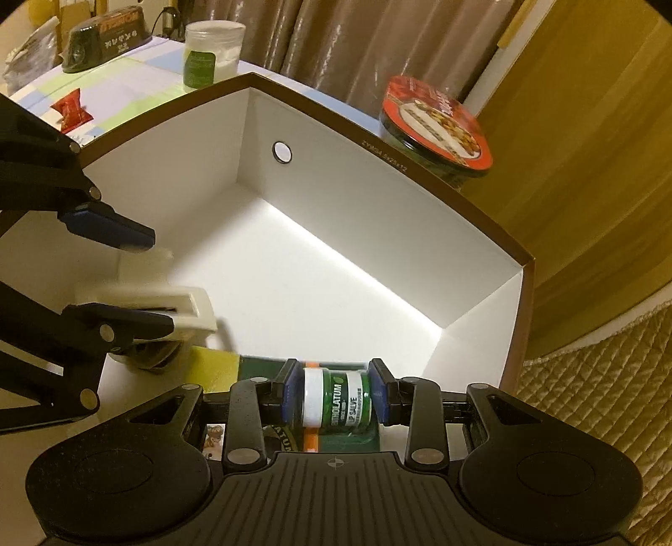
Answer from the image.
Now determine: the spot at (140, 69) or the spot at (470, 264), which is farther from the camera?
=> My answer is the spot at (140, 69).
How long would a straight line from the spot at (140, 69) to the spot at (424, 85) be?
=> roughly 45.2 cm
Give the depth of the spot at (325, 86) relative to the camera.
=> Its depth is about 121.9 cm.
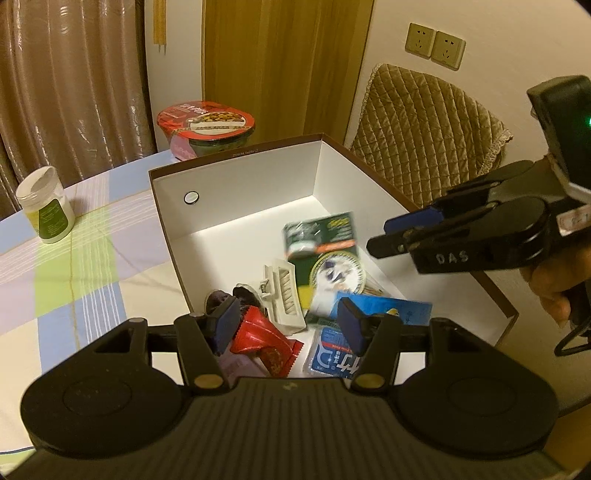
Now determine: the spot at (435, 176) or the spot at (286, 453), which is farther from the camera?
=> My answer is the spot at (435, 176).
How long would a straight line from the spot at (435, 176) to the spot at (286, 453) be?
=> roughly 69.4 cm
Give the depth of the spot at (91, 140) relative to the camera.
=> Its depth is about 104.0 cm.
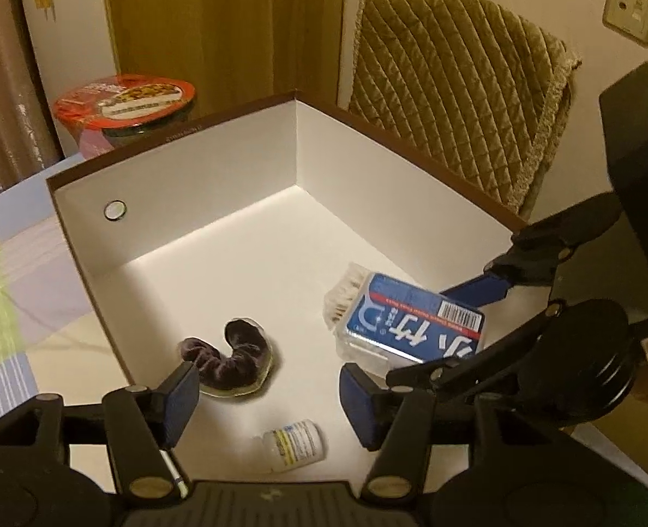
Now determine: the spot at (219, 336) or the spot at (297, 72), which is farther from the camera?
=> My answer is the spot at (297, 72).
How long would a straight line from the spot at (219, 336) to the spot at (297, 72) be?
=> roughly 64.4 cm
Give the depth of the spot at (209, 509) relative to the camera.
=> Its depth is about 5.3 cm.
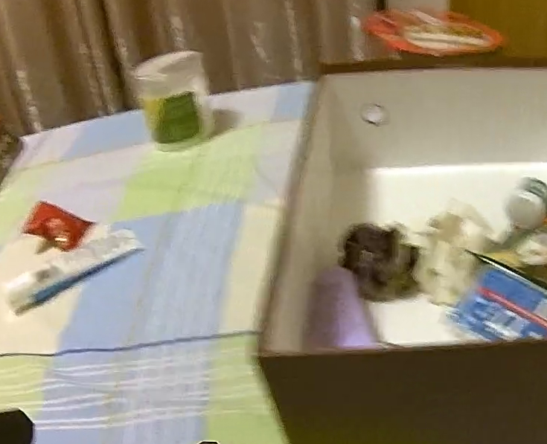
Now determine: the spot at (302, 436) or the spot at (233, 300), which is farther from the camera?
=> My answer is the spot at (233, 300).
How long would a straight line from the spot at (168, 226) to the spot at (287, 24) be?
=> roughly 117.8 cm
Give the depth of the spot at (91, 428) relative to the camera.
=> Its depth is about 35.7 cm.
